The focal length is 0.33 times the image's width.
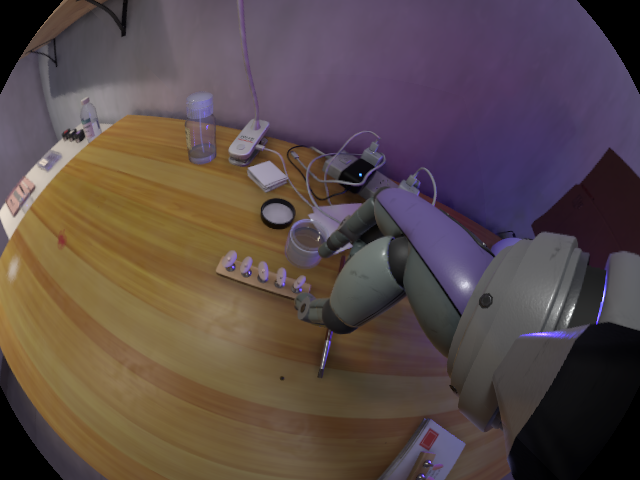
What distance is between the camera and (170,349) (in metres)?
0.17

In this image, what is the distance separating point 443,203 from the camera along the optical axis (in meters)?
0.53

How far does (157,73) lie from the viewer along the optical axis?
12.59 inches

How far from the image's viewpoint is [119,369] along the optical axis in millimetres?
132

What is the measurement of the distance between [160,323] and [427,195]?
0.63m

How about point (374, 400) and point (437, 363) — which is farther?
point (437, 363)

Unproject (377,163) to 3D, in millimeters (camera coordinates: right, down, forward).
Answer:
(114, -151, 389)

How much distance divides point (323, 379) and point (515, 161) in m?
0.64

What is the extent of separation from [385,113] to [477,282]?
0.44 meters

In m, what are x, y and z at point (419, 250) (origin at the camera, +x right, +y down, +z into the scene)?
(0.035, 0.004, 0.069)

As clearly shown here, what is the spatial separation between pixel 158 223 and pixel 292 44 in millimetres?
408

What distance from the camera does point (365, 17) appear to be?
0.22 m

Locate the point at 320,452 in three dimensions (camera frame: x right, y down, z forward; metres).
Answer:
(0.001, 0.238, 0.152)

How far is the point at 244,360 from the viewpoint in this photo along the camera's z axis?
0.646 ft

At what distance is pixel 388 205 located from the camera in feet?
0.33

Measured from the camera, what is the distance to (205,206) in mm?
295

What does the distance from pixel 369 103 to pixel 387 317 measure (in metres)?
0.41

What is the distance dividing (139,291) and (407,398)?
37.6 cm

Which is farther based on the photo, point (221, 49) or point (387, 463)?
point (221, 49)

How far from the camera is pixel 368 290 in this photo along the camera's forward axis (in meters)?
0.08

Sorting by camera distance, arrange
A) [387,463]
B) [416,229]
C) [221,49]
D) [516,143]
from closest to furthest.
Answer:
[416,229], [387,463], [221,49], [516,143]

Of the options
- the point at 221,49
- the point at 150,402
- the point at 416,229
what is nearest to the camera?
the point at 416,229

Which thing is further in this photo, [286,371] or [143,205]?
[143,205]
